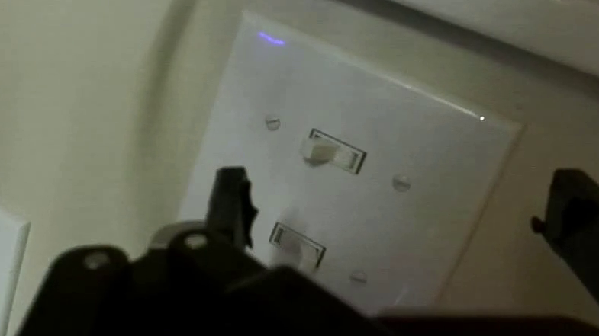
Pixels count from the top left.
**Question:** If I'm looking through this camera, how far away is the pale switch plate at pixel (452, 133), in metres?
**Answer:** 0.216

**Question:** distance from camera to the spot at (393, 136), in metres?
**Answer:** 0.224

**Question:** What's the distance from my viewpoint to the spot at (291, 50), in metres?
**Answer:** 0.233

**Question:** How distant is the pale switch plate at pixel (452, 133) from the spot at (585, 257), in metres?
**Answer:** 0.083

